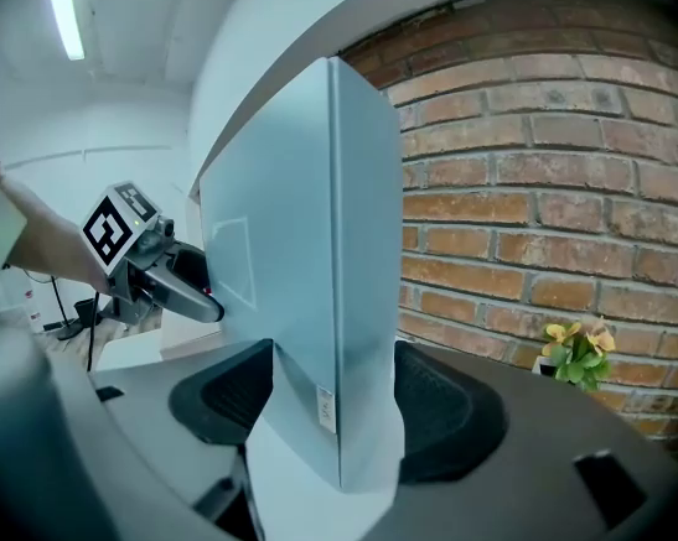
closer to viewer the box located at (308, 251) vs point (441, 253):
the box located at (308, 251)
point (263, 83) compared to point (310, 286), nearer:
point (310, 286)
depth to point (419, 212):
12.5 inches
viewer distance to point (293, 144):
2.4 inches
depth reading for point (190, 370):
1.9 inches
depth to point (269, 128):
2.7 inches
